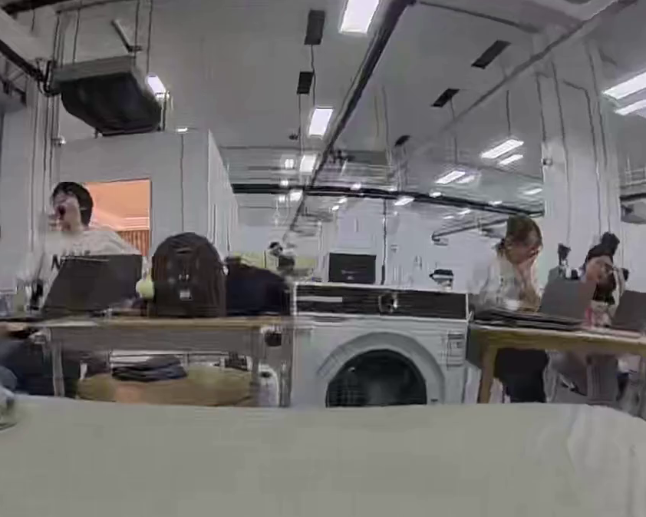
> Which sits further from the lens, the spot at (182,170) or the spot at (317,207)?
The spot at (317,207)
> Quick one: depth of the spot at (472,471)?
About 0.601 m
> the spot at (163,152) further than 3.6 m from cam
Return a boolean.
True
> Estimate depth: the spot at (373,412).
About 0.936 m
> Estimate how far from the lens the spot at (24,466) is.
About 0.462 m
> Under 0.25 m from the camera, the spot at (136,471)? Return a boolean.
False
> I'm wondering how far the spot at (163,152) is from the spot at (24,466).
About 6.173 m
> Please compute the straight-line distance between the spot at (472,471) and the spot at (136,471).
About 0.505 m
